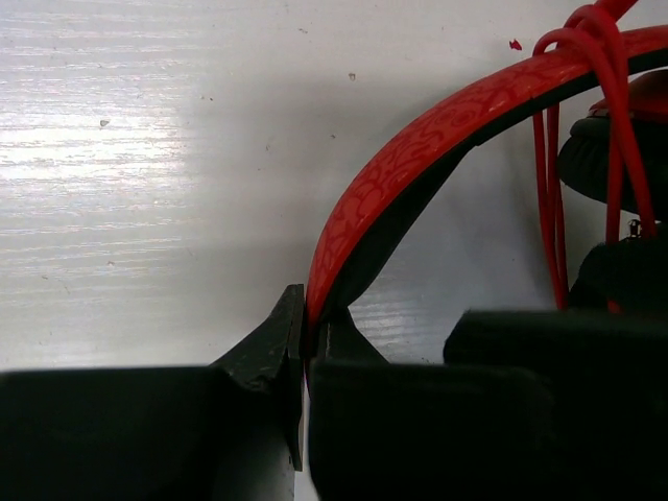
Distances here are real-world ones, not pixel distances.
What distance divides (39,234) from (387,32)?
0.14m

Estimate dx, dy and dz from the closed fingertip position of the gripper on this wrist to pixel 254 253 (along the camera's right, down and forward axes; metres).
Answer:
(-0.025, -0.017, 0.010)

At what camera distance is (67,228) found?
141 millimetres

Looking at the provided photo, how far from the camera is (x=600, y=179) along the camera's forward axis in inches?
4.56

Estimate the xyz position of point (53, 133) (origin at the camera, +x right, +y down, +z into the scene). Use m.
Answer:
(-0.092, -0.040, 0.133)

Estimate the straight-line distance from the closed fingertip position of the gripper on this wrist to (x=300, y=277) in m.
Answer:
0.02

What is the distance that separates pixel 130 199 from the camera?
0.471ft

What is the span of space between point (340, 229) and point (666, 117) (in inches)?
3.45

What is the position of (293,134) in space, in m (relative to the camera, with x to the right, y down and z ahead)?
(-0.015, -0.045, 0.152)

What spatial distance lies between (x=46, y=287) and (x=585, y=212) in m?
0.23

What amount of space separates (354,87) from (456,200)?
0.06m

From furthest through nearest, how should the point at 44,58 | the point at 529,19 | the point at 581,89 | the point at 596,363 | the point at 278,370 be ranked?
the point at 529,19, the point at 44,58, the point at 581,89, the point at 278,370, the point at 596,363

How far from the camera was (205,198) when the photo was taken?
0.15 metres

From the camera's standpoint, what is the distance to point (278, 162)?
0.15 meters

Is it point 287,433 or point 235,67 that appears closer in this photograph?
point 287,433

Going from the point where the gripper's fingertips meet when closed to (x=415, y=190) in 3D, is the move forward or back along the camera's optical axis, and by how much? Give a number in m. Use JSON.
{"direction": "back", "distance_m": 0.045}

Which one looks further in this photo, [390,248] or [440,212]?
[440,212]

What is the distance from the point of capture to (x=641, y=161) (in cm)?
9.9

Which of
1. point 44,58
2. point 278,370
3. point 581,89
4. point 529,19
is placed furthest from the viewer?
point 529,19

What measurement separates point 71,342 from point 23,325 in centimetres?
1.7

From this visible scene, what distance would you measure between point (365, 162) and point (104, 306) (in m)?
0.11

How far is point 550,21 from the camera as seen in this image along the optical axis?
6.52 inches

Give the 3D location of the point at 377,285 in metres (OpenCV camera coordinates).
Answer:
(0.018, 0.013, 0.175)

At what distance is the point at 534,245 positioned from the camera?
191mm

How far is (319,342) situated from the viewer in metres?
0.10

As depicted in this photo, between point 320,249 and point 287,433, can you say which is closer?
point 287,433

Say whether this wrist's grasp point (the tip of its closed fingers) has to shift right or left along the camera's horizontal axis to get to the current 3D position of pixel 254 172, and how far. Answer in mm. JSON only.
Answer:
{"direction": "left", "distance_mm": 24}
